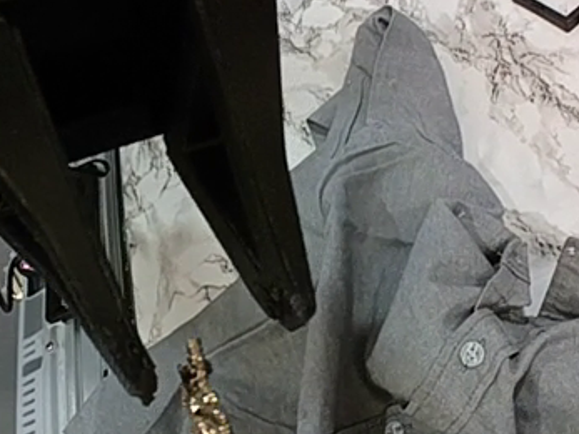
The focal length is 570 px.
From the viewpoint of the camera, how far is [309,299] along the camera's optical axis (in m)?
0.116

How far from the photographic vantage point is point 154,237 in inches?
19.66

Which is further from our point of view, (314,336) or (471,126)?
(471,126)

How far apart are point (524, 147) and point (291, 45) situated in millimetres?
274

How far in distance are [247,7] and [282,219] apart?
0.046 m

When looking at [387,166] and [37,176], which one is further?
[387,166]

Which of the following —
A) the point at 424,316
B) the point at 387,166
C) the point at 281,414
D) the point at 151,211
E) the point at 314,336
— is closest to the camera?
the point at 424,316

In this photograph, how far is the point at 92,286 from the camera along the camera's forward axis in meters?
0.097

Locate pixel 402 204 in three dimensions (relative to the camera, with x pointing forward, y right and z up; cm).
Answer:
(36.3, 7.3, 0.8)

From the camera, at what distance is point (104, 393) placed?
1.361ft

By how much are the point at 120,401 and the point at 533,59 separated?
0.411 m

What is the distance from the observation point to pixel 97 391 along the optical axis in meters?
0.423

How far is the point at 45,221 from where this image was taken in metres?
0.095

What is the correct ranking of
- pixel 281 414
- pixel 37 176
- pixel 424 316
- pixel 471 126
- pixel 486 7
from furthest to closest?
pixel 486 7 > pixel 471 126 > pixel 281 414 > pixel 424 316 > pixel 37 176

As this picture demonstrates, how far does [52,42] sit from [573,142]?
1.155 ft

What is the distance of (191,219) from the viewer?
1.606 feet

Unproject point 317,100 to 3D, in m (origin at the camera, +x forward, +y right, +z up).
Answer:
(0.499, 0.026, 0.102)

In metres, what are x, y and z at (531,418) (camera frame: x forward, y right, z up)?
(0.254, 0.121, -0.099)

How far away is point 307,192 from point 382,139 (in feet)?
0.231

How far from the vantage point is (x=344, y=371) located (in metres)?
0.301

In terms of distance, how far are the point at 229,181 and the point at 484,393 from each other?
187 mm

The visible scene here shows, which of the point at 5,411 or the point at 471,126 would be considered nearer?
the point at 471,126

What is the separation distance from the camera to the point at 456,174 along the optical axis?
0.361 m
